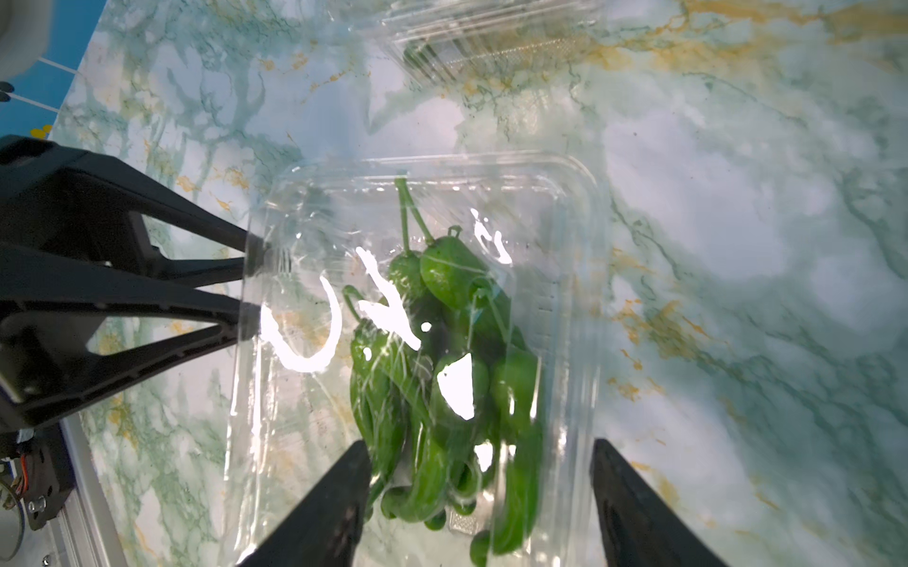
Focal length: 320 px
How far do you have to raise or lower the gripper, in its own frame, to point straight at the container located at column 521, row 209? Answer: up: 1.8 inches
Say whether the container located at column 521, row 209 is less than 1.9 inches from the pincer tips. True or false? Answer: false
